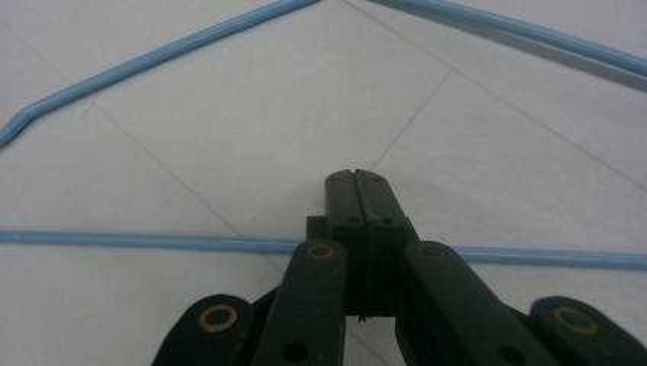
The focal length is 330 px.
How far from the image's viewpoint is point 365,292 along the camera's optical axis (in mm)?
73

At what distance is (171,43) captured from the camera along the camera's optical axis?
132mm

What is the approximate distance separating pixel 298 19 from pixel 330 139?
0.051 metres

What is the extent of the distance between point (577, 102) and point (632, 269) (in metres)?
0.054

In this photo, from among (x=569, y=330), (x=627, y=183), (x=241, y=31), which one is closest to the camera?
(x=569, y=330)

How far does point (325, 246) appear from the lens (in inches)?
2.71

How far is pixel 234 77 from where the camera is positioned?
0.127 meters

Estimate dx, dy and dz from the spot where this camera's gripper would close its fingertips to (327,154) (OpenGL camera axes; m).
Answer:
(-0.007, 0.016, -0.004)

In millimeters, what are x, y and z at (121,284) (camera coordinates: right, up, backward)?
(-72, -37, -118)

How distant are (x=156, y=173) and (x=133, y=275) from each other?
1.48 inches

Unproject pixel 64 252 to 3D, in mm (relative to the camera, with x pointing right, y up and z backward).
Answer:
(-96, -26, -122)

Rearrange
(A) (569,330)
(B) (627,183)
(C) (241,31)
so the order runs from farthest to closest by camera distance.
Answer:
(C) (241,31)
(B) (627,183)
(A) (569,330)

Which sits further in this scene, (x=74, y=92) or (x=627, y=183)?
(x=74, y=92)

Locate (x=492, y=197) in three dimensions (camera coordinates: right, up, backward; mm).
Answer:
(55, -5, -107)

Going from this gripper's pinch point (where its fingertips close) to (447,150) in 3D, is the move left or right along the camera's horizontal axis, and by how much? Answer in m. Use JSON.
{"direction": "right", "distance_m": 0.033}

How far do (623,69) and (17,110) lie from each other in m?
0.227

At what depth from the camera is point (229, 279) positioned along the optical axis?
113 millimetres

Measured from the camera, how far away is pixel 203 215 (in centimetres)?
11.8

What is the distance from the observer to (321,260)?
0.214 ft

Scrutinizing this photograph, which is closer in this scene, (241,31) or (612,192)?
(612,192)

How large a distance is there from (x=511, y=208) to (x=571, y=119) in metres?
0.036

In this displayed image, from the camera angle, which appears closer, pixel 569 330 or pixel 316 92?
pixel 569 330

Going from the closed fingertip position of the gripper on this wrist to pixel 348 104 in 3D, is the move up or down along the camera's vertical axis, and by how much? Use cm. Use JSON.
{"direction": "up", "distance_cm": 3.5}

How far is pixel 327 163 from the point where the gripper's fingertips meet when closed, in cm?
1.5

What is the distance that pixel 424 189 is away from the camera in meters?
0.111

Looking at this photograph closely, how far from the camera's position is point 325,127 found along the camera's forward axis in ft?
0.389

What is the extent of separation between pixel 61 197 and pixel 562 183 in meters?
0.178
